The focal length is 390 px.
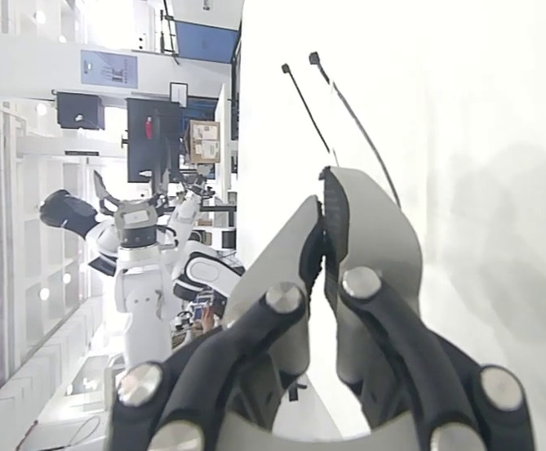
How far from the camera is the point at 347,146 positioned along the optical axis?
23.7cm

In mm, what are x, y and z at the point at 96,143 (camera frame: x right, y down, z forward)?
(-2786, -1397, 6470)

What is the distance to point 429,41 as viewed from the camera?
0.469 feet

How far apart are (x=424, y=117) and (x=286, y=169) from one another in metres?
0.275

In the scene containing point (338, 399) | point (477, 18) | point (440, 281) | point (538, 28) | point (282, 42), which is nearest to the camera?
point (538, 28)

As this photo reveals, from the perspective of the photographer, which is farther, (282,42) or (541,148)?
(282,42)

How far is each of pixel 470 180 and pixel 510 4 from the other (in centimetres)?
5.7

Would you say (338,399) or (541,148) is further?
(338,399)

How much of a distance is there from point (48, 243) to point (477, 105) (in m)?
8.064

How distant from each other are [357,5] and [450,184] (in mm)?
152

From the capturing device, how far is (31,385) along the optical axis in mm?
6242

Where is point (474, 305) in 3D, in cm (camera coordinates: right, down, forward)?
(7.4, 2.9, 12.5)

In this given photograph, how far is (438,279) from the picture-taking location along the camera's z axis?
143mm

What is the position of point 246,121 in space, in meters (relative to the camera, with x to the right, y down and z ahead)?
(-0.040, -0.215, 0.747)

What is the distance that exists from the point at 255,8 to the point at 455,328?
0.663m

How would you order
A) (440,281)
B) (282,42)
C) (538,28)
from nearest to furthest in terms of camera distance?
(538,28) → (440,281) → (282,42)

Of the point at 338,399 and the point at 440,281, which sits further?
the point at 338,399

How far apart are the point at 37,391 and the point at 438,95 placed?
758.3 cm

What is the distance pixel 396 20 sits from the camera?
6.70 inches

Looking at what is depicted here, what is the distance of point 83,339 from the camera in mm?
7083

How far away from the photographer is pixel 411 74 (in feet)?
0.515

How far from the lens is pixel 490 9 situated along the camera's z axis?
108mm

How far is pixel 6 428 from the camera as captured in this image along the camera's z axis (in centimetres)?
598.4
